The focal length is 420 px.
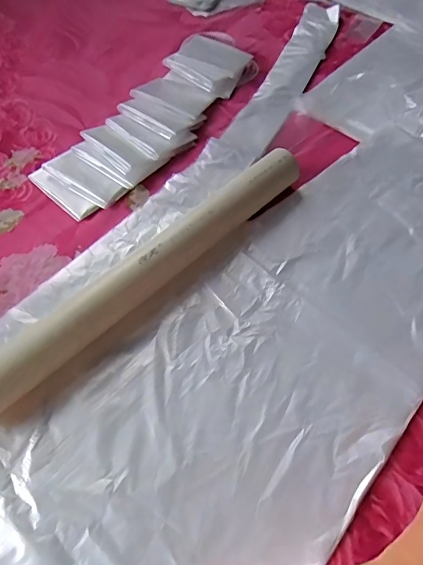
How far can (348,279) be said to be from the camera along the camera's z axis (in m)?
0.38

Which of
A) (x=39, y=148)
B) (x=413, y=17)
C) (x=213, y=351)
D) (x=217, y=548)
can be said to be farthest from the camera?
(x=413, y=17)

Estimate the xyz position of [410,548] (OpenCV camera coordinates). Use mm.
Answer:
(97, 130, 205)

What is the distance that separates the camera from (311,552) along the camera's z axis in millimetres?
277

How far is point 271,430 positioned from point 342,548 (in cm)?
8.7

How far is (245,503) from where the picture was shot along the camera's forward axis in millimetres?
291

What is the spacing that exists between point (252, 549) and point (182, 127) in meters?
0.40

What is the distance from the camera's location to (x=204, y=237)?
1.239ft

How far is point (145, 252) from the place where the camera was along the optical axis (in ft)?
1.15

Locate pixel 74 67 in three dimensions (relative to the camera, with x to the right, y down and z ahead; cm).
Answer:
(-17.9, -28.2, 54.9)

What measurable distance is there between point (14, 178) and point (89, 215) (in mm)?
100

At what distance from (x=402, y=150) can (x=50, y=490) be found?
46.0cm

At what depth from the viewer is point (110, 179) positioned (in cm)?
42.9

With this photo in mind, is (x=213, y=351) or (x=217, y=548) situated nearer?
(x=217, y=548)

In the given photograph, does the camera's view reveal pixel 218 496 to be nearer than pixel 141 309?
Yes

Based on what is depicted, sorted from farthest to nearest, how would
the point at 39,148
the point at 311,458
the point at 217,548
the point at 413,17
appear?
the point at 413,17
the point at 39,148
the point at 311,458
the point at 217,548

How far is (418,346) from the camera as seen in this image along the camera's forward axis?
1.132ft

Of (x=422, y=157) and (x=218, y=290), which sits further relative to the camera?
(x=422, y=157)

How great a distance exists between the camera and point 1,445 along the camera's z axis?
0.31 metres

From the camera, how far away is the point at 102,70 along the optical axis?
1.790ft

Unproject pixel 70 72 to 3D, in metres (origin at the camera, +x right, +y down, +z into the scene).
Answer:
(-0.182, -0.272, 0.541)

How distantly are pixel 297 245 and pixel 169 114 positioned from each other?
0.21 metres

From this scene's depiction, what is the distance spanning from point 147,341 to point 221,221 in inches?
5.03
